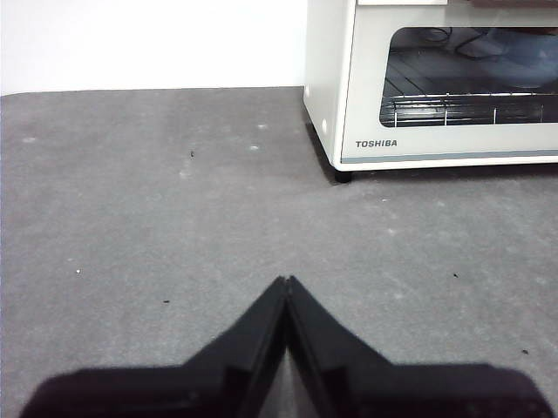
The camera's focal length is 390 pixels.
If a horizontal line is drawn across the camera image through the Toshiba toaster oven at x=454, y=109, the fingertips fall below it.
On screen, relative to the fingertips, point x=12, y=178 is higher.
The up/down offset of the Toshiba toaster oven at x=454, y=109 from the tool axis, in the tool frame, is 2.7 centimeters up.
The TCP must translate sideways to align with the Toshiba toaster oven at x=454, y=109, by 16.2 centimeters right.
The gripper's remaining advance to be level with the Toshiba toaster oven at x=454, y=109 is 28.9 centimeters.
